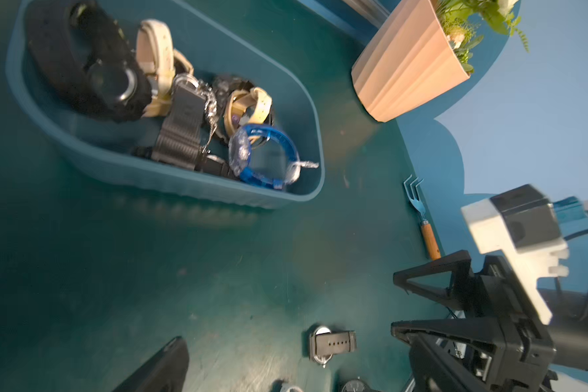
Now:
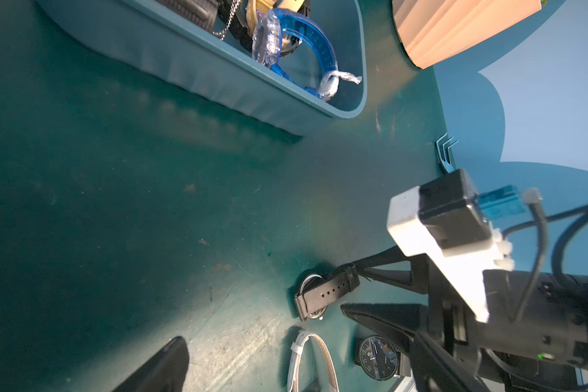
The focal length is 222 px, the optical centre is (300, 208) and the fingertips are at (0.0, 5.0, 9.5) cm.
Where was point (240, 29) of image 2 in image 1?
[219, 137]
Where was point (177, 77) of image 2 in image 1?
[169, 190]
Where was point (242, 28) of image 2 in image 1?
[220, 138]
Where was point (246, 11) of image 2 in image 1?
[224, 119]
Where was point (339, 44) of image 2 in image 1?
[300, 134]
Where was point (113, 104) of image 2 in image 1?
[120, 216]
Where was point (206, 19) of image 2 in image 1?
[190, 155]
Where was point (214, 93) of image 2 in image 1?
[199, 195]
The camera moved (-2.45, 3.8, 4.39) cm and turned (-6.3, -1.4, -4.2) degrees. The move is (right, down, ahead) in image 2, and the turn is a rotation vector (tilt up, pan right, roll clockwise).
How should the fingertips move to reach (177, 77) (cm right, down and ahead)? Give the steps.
Match in image 1: (169, 190)
Lens distortion: small, but non-square pixels can throw off triangulation
Depth ~ 15.2 cm
Right of the camera ~ -8.4 cm
Down from the camera ~ -8.4 cm
Offset = (right, down, depth) - fingertips = (-8.4, -8.4, 15.2) - (0.0, 5.0, 9.5) = (-8.4, -13.4, 5.7) cm
Is that point where the fingertips would close? no
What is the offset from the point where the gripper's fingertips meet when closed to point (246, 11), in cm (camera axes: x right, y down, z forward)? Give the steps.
Match in image 1: (224, 119)
Lens distortion: small
Corrected for the turn = (224, 119) rotated by (6.3, 1.4, 4.2) degrees = (234, 85)
Disparity in y = 85 - 11 = 74 px
Pixels from centre = 85 - 208 = -123 px
Depth = (focal length * move down - pixels from centre * move ahead) / disparity = (222 * 3.8 - (-123) * 4.39) / 74 = (843.6 - (-539.97)) / 74 = 1383.57 / 74 = 18.7 cm
Right of the camera ~ -4.5 cm
Down from the camera ~ -15.6 cm
Offset = (right, down, depth) - fingertips = (-4.5, -15.6, 18.7) - (0.0, 5.0, 9.5) = (-4.5, -20.6, 9.2) cm
Is that point where the fingertips would close? no
